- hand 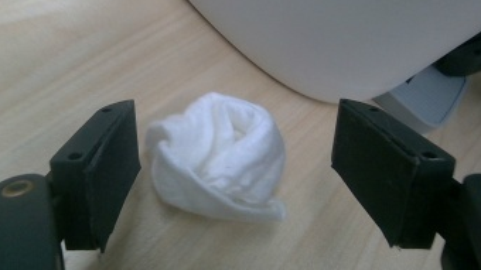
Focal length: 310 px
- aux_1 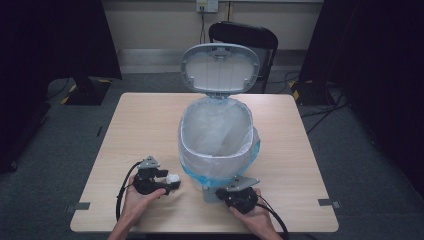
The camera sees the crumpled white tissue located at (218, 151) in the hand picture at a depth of 9.6 cm.
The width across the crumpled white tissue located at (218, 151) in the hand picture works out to 4.4 cm.
